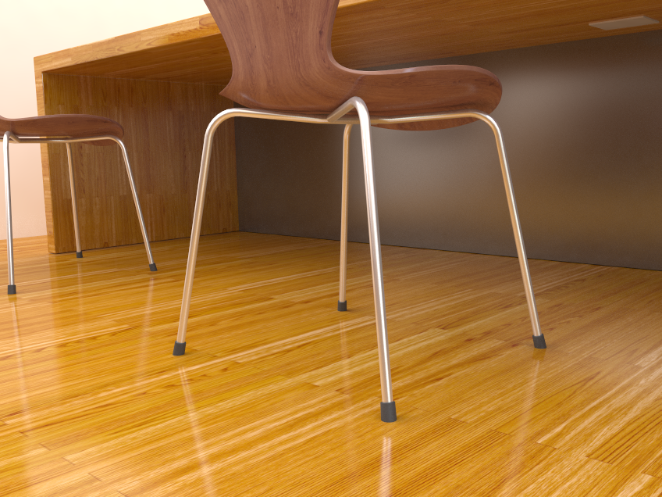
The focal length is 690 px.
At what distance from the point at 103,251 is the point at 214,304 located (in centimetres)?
98

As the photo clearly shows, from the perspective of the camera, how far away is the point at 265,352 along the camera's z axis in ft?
3.46

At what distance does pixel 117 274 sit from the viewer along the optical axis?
179 cm

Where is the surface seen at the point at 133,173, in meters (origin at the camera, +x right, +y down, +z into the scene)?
(-0.67, -0.26, 2.37)

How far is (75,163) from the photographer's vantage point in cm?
222

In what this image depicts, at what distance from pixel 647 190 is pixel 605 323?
0.60 m

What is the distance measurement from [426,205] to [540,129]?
1.39 feet

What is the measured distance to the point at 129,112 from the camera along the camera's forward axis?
2.34m

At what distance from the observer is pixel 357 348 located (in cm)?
105

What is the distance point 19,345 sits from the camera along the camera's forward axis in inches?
44.8

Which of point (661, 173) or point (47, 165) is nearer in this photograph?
point (661, 173)

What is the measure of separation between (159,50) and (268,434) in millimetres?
1255

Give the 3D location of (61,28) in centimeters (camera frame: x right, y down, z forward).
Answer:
(-106, -86, 274)

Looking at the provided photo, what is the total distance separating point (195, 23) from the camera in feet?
5.13

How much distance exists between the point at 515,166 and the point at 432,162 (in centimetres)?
27

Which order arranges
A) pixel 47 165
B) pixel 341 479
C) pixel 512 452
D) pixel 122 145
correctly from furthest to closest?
pixel 47 165, pixel 122 145, pixel 512 452, pixel 341 479

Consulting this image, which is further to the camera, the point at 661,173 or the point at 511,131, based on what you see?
the point at 511,131

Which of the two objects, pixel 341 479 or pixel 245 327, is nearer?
pixel 341 479

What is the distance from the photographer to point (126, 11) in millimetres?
2927

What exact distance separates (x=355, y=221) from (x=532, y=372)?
4.57ft

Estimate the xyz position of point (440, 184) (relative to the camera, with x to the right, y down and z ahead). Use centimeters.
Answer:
(32, -19, 202)

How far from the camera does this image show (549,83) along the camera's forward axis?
175 centimetres

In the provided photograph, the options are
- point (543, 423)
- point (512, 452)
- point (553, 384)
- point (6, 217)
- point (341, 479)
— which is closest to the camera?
point (341, 479)
